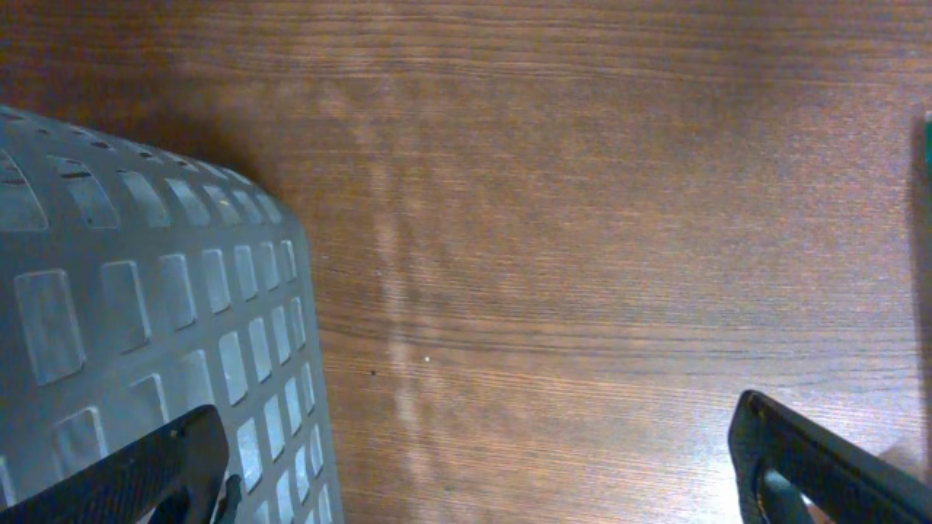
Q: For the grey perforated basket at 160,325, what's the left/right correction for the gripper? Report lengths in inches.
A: left 3.8 in
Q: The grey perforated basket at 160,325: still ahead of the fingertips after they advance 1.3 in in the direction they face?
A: yes
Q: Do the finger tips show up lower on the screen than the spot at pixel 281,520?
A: no
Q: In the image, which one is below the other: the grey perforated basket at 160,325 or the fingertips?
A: the fingertips
